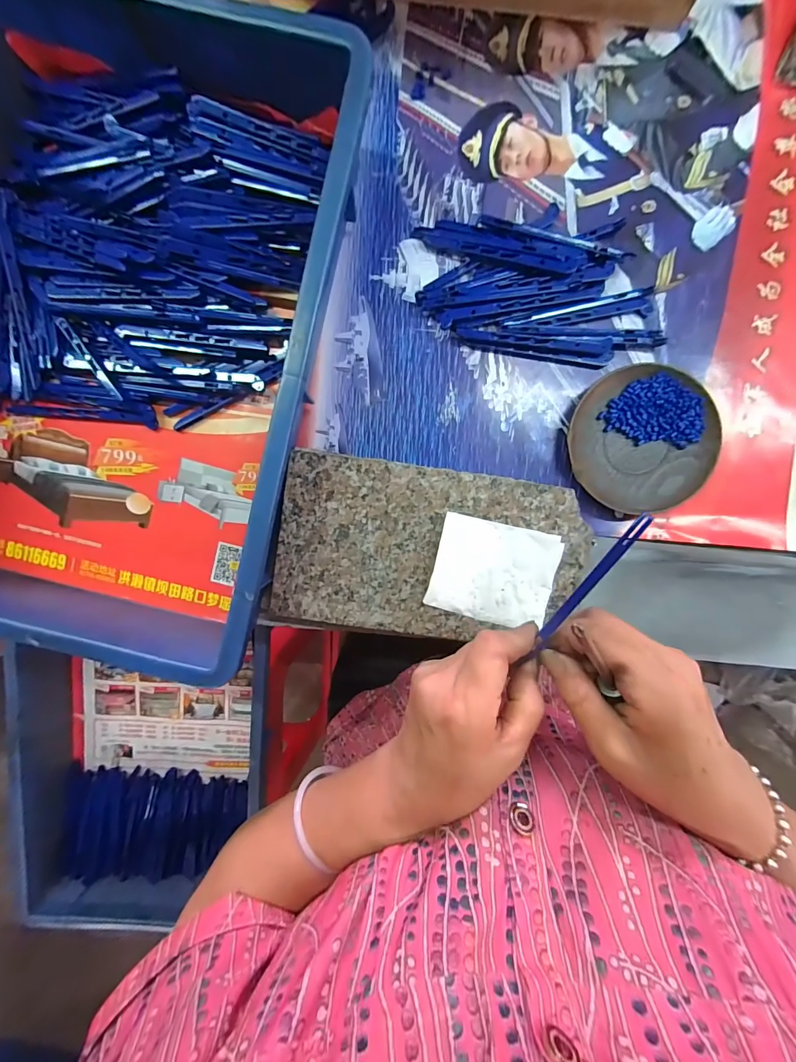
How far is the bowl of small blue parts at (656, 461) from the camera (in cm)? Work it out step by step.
Opposite edges: (566, 440), (721, 440)
Real span ≈ 12.5 cm
Apparent span = 721 − 566 = 155 px
Focal length ≈ 390 px
Distance from the camera = focal length × real span / apparent span = 390 × 12.5 / 155 = 31.5 cm
